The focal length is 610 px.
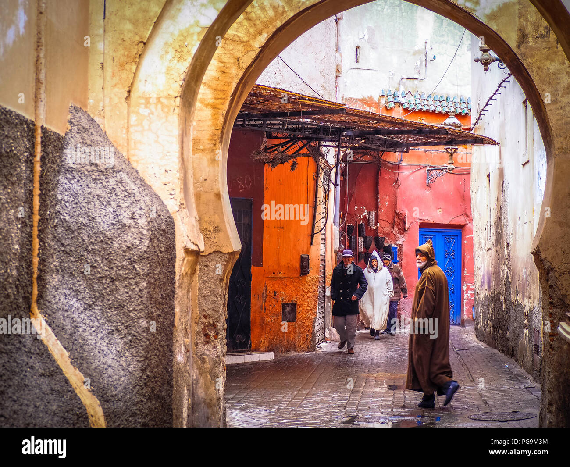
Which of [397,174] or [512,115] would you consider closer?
[512,115]

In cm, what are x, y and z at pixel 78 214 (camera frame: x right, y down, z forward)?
(-119, -11, 353)

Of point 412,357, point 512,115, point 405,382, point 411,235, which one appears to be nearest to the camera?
point 412,357

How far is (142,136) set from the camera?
3965 mm

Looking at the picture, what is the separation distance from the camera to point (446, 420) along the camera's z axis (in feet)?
19.2

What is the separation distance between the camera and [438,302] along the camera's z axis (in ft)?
22.3

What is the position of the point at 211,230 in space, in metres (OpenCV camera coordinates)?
(-0.58, -0.02, 4.88)

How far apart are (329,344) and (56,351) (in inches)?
366

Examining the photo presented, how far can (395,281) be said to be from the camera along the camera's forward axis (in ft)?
49.0

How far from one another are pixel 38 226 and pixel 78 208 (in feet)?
0.83

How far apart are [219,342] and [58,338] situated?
1737 millimetres

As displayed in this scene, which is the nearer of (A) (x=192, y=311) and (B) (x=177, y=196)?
(B) (x=177, y=196)

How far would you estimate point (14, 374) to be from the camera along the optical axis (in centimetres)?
307

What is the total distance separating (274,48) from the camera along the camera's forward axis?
5.52 m

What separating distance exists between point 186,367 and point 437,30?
17.9 m

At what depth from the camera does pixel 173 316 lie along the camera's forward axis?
12.5ft

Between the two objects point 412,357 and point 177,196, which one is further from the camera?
point 412,357

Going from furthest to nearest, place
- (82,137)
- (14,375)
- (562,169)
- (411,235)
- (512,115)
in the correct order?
(411,235), (512,115), (562,169), (82,137), (14,375)

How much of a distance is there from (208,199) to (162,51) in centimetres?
127

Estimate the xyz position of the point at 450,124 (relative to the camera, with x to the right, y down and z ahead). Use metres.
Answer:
(3.85, -2.52, 14.16)

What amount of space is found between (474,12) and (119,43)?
2.95m

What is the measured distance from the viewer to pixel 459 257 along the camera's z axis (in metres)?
17.6

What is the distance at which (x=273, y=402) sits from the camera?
6.74 metres
